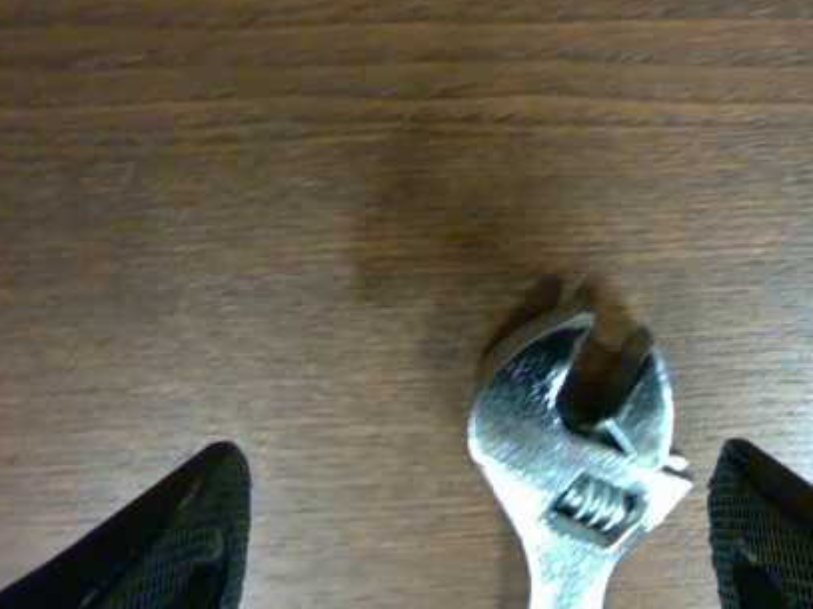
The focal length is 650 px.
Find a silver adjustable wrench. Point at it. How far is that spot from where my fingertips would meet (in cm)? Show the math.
Where the fingertips would meet: at (488, 480), depth ≈ 9.5 cm
Silver adjustable wrench: at (588, 482), depth ≈ 11.8 cm
Forward = object depth − fingertip depth = 11.8 − 9.5 = 2.3 cm
Right of the fingertips ≈ 1.8 cm
Down from the fingertips ≈ 0.8 cm
Straight-line distance = √(forward² + right² + down²) = √(2.3² + 1.8² + 0.8²) = 3.0 cm
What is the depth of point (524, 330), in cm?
11.8
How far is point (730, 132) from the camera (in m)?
0.114
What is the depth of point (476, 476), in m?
0.131
